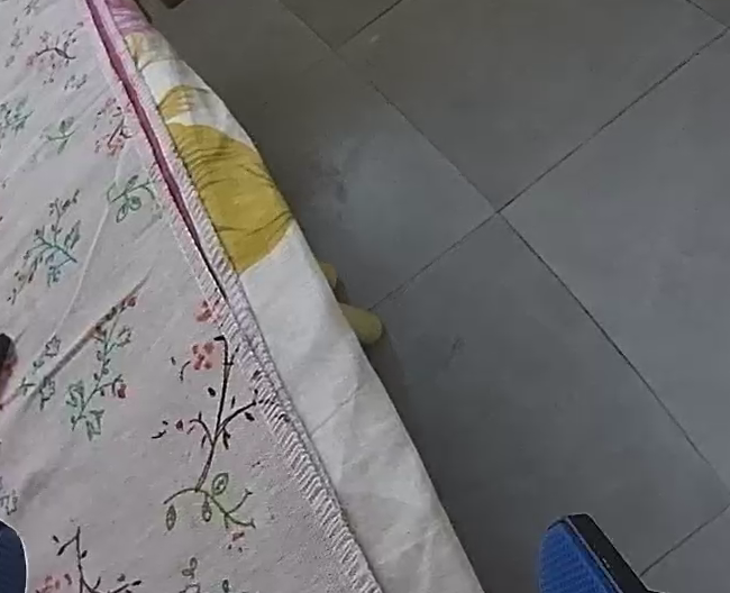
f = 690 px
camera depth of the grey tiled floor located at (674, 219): 50 centimetres.
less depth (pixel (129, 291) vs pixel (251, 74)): Pixel (129, 291).
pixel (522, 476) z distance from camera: 47 centimetres.
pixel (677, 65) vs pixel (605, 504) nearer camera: Pixel (605, 504).
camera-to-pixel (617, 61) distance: 57 centimetres.
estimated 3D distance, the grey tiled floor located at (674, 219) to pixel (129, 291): 42 centimetres.
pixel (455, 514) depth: 48 centimetres.
